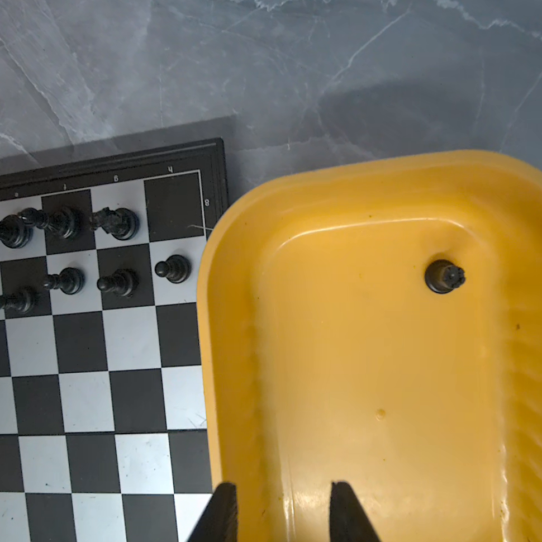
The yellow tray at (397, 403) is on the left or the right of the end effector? right
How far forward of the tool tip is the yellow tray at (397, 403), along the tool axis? 11 cm
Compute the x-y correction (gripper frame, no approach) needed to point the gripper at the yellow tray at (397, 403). right 7 cm, then down 7 cm
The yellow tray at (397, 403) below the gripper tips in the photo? no
